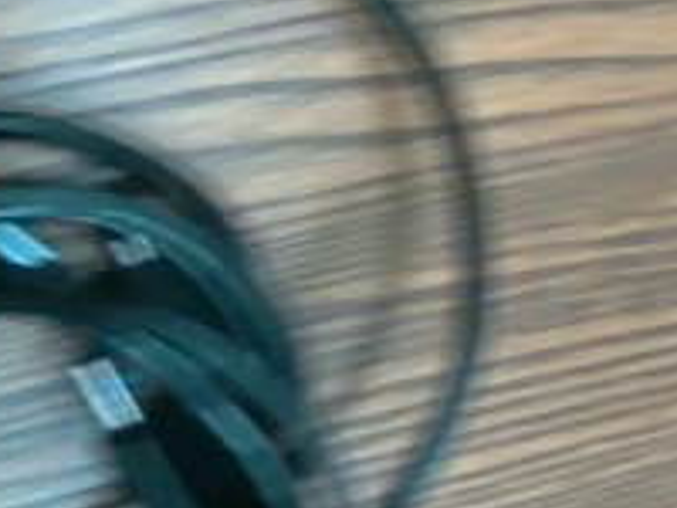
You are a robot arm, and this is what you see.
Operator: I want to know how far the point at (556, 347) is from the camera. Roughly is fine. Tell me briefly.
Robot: 21 centimeters.
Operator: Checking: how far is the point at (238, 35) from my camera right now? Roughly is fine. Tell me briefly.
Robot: Depth: 18 centimeters.
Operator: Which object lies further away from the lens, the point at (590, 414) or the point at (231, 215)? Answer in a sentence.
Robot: The point at (590, 414) is the more distant one.
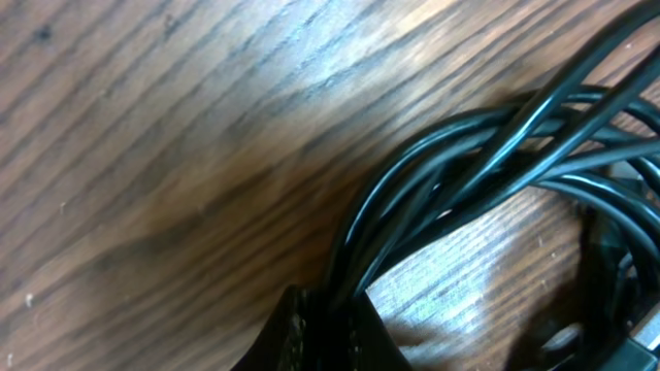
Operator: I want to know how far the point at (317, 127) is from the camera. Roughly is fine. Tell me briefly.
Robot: 9 centimeters.
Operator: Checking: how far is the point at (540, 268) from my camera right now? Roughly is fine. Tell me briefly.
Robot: Depth: 11 centimeters.
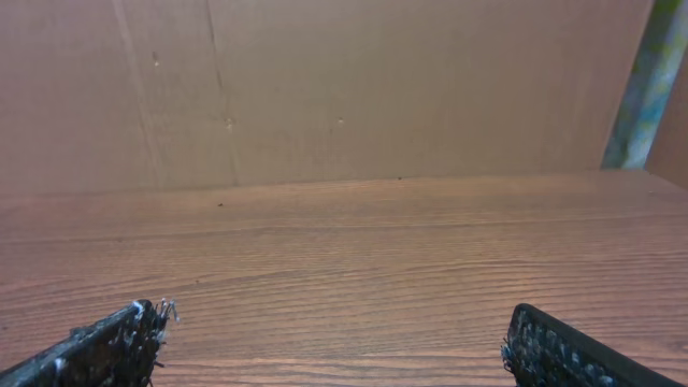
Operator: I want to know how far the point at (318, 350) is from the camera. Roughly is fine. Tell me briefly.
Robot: 31 centimeters.
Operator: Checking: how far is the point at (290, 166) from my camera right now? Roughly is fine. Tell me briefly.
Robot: Depth: 63 centimeters.
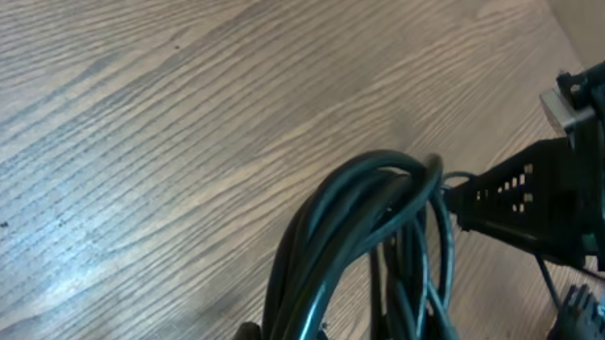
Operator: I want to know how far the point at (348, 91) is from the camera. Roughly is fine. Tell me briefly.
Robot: 44 centimeters.
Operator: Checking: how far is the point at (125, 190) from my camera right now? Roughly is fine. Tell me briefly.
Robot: Depth: 29 centimeters.
